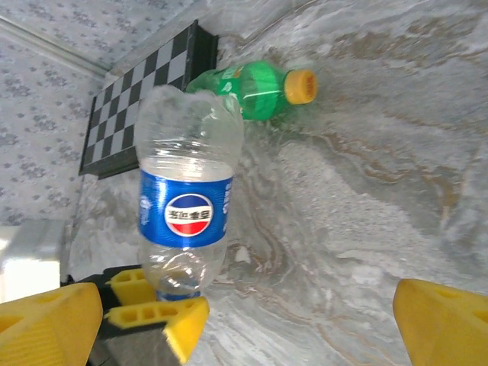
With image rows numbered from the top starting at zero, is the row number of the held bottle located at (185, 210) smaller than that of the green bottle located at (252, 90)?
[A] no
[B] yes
A
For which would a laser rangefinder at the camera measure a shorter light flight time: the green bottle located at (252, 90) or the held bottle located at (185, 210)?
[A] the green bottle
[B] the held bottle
B
